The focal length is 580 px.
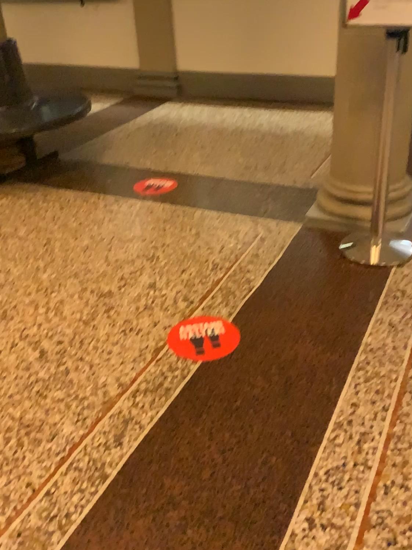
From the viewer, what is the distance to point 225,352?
233 centimetres

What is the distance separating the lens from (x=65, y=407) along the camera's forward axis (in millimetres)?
2088

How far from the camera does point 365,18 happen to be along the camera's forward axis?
2363 millimetres

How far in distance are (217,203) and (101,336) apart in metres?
1.42

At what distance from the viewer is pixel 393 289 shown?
2642 mm

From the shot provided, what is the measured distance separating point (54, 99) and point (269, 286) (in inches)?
98.7

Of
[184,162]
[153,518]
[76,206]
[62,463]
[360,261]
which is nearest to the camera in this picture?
[153,518]

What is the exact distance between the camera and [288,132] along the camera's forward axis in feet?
15.7

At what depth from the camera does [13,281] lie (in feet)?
9.52

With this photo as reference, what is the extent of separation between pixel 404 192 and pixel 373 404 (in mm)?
1487

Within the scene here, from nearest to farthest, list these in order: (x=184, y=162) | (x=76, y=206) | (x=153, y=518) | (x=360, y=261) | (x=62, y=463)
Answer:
(x=153, y=518) < (x=62, y=463) < (x=360, y=261) < (x=76, y=206) < (x=184, y=162)

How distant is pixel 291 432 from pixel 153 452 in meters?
0.45

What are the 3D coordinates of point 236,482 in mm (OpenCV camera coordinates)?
(92, 620, 1771)

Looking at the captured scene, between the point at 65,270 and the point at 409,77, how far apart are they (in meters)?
1.96

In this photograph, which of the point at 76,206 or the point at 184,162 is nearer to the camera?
the point at 76,206

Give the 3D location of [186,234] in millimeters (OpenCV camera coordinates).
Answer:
(-106, -227, 3243)

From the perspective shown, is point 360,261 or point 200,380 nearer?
point 200,380

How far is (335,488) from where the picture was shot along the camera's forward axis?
5.67 ft

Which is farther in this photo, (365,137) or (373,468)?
(365,137)

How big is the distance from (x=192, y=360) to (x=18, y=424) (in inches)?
26.3

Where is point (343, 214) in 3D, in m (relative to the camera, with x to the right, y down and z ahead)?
(0.73, -0.32, 3.09)

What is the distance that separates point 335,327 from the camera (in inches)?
95.2

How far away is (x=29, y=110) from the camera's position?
4.03m
